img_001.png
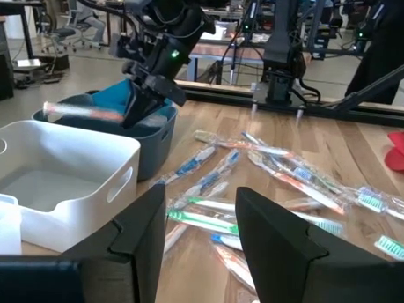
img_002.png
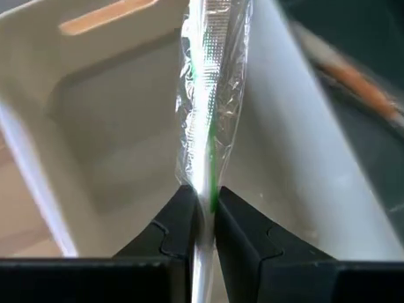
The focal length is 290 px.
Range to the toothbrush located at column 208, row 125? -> Around 10.4 cm.
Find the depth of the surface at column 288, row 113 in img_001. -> Around 73.3 cm.
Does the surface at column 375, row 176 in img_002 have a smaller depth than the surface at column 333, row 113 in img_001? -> Yes.
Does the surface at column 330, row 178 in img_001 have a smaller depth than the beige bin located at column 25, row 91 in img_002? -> No.
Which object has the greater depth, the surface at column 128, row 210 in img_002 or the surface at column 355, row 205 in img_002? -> The surface at column 128, row 210 in img_002.
